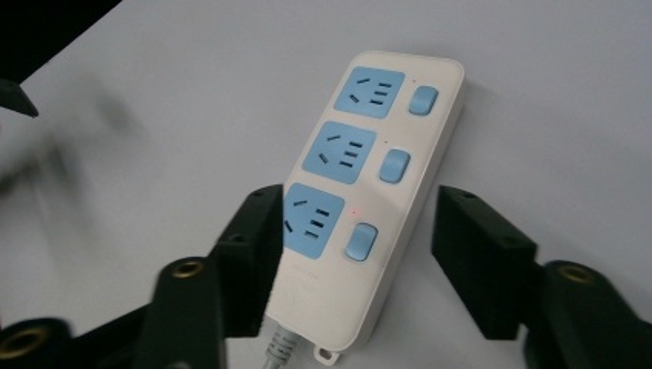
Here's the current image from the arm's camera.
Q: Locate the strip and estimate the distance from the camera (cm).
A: <369, 200>, 17 cm
